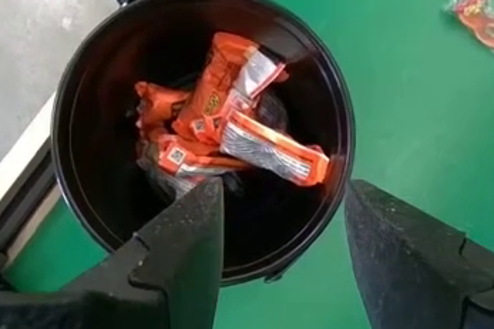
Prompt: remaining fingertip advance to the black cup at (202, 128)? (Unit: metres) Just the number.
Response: 0.168

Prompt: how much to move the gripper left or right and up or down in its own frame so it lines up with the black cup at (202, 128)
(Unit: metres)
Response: left by 0.036; down by 0.047

